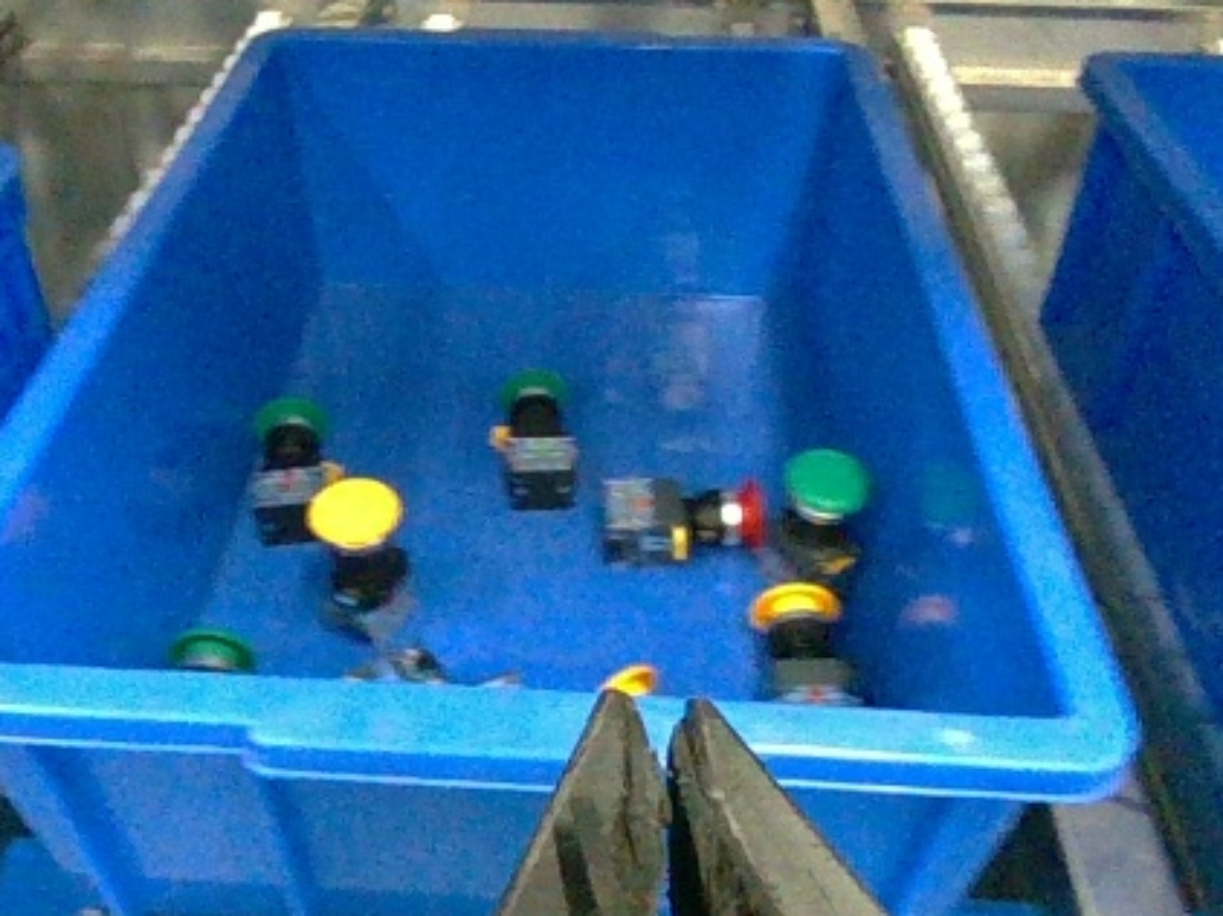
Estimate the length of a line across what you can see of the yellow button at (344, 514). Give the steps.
Real size ≈ 4.3 cm
Endpoints: (308, 514), (401, 514)
Apparent size = 401 − 308 = 93 px
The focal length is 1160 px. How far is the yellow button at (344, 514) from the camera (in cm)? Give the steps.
Depth = focal length × real size / apparent size = 1160 × 4.3 / 93 = 53.6 cm
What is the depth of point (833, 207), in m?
0.662
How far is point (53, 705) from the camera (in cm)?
32.9
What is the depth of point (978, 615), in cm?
39.6
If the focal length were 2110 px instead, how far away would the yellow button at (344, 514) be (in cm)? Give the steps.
Depth = focal length × real size / apparent size = 2110 × 4.3 / 93 = 97.6 cm
